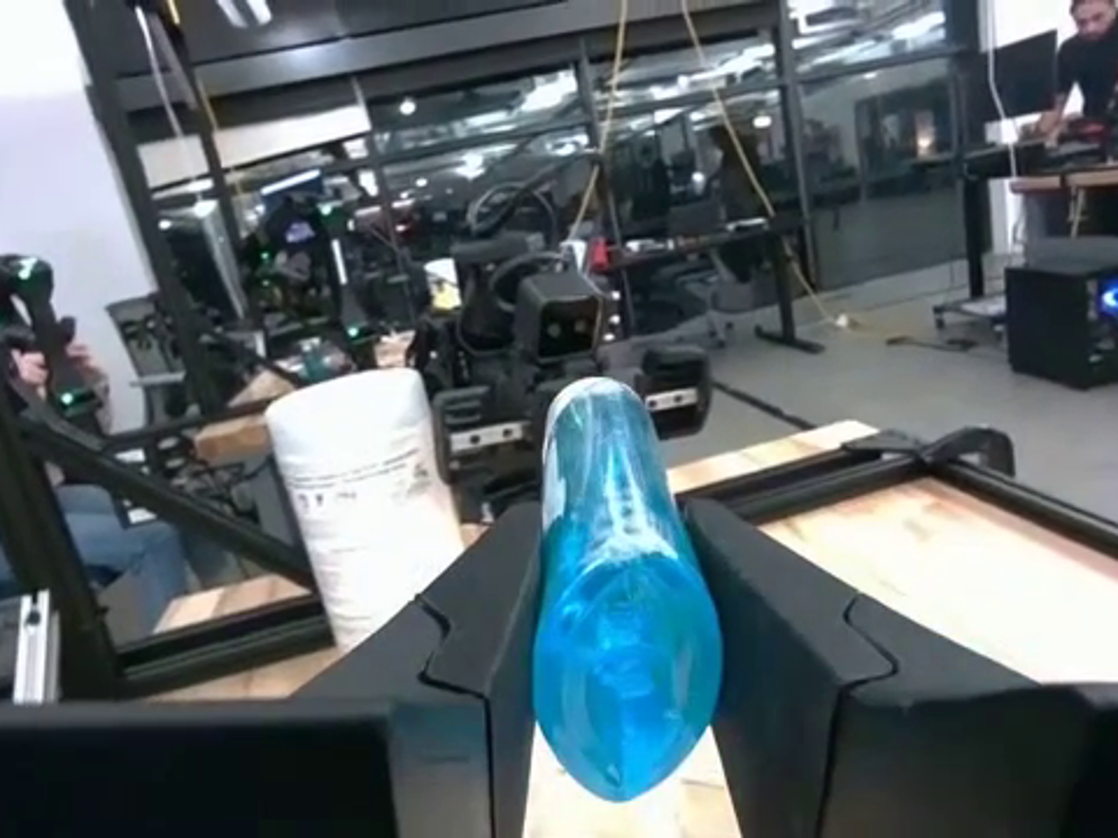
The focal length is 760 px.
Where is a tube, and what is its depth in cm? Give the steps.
Position in the image: (613, 592)
Edges: (543, 586), (708, 595)
Size in pixels = √((708 - 543)² + (595 - 586)²) = 165 px
Actual size ≈ 1.7 cm
Distance from the camera = focal length · actual size / size in pixels = 760 · 1.7 / 165 = 7.8 cm
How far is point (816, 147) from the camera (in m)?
4.814
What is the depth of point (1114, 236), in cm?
330.9
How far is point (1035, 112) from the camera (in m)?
3.586
